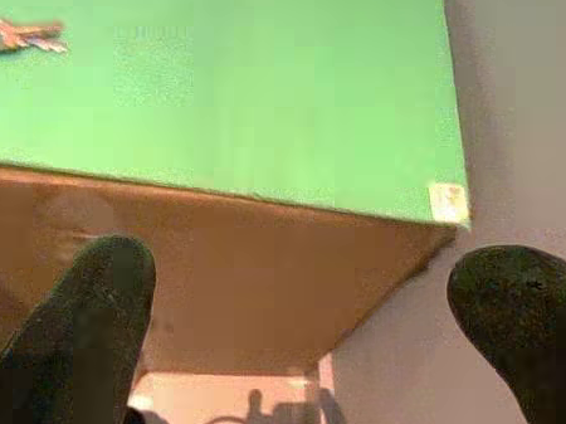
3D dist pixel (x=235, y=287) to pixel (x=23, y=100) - 213mm
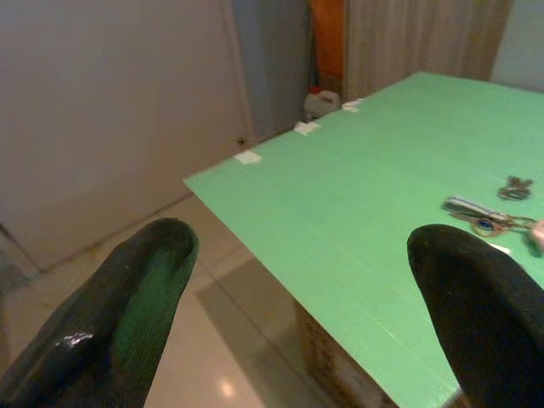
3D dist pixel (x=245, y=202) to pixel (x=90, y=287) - 422mm
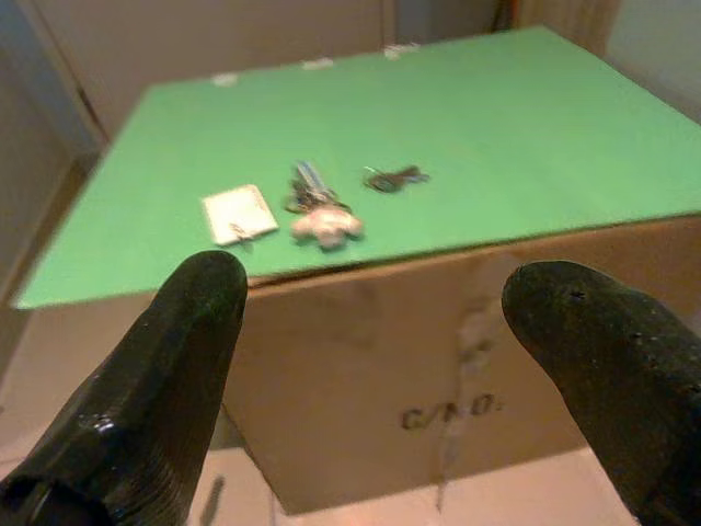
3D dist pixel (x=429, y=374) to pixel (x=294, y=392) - 133mm
